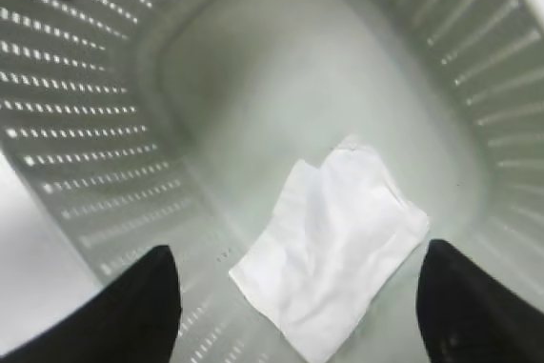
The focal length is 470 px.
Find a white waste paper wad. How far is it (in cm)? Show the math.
Location: (344, 229)
Edges: (269, 318), (385, 167)
Span in pixels = √((385 − 269)² + (318 − 167)²) = 190 px
Actual span ≈ 11.4 cm
Distance from the camera = focal length × actual span ÷ span in pixels = 470 × 11.4 ÷ 190 = 28.2 cm
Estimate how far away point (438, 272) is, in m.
0.106
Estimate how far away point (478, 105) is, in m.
0.285
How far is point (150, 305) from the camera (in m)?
0.099
